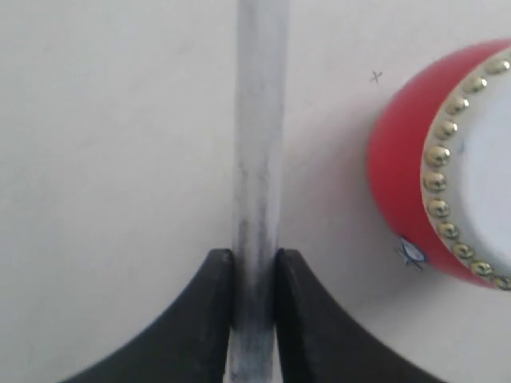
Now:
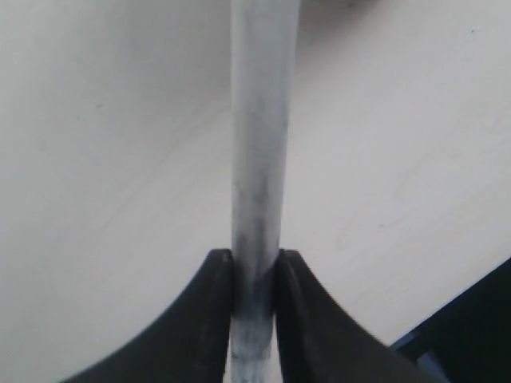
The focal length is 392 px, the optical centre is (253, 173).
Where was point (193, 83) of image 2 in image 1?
hidden
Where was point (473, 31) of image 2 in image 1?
out of view
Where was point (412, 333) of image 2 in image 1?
out of view
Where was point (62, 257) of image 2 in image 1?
out of view
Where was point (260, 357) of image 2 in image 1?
moved
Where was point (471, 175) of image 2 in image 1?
out of view
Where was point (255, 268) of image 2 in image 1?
moved
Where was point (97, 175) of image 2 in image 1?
out of view
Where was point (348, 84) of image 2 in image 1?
[460, 312]
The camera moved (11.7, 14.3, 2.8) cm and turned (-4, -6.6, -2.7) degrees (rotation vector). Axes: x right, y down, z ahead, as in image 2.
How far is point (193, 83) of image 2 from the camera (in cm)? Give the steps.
Same point in image 1: hidden, so can't triangulate
Depth by eye ~ 25.5 cm
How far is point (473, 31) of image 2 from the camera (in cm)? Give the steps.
Same point in image 1: out of view, so can't triangulate
Depth by eye ~ 23.3 cm
